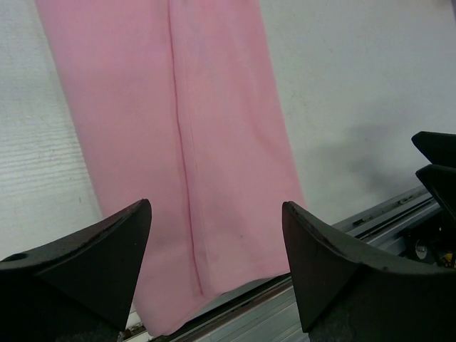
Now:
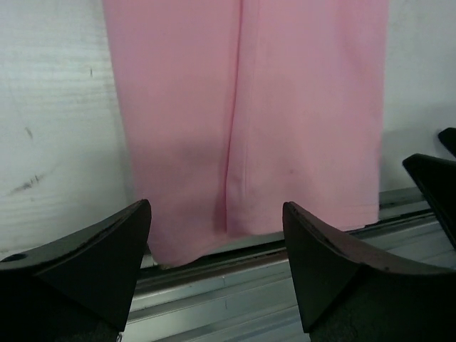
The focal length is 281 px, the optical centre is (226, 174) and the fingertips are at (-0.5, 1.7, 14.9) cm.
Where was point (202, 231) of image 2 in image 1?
[182, 298]
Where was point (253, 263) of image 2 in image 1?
[231, 316]
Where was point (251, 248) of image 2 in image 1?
[225, 304]
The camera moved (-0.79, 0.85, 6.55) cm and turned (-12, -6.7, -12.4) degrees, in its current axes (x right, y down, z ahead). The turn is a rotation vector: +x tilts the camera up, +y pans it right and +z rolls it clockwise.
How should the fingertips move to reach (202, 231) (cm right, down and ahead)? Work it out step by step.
Same point in image 1: (182, 298)
Lens distortion: small
With the camera's turn undone = (182, 298) rotated by (12, 6.7, 12.4) degrees = (199, 224)
Shift in y = 224 - 231 = -7 px, too small to triangulate
Estimated depth ~ 19.6 cm
Right of the camera = (x - centre x) * depth / focal length = (202 - 226) * 19.6 / 281 = -1.7 cm
Down from the camera = (y - centre y) * depth / focal length = (231 - 174) * 19.6 / 281 = 4.0 cm
Offset = (right, down, depth) - fingertips = (-1.7, 4.0, 19.6) - (-0.5, 1.7, 14.9) = (-1.2, 2.3, 4.7) cm
If I closed now, would that point be between the fingertips? no
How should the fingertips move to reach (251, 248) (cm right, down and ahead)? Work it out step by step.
Same point in image 1: (225, 304)
Lens distortion: small, but the point shifts too little to triangulate reliably
Estimated depth ~ 23.1 cm
Right of the camera = (x - centre x) * depth / focal length = (251 - 226) * 23.1 / 281 = 2.1 cm
Down from the camera = (y - centre y) * depth / focal length = (248 - 174) * 23.1 / 281 = 6.1 cm
Offset = (right, down, depth) - fingertips = (2.1, 6.1, 23.1) - (-0.5, 1.7, 14.9) = (2.6, 4.4, 8.2) cm
If I closed now, would that point be between the fingertips? no
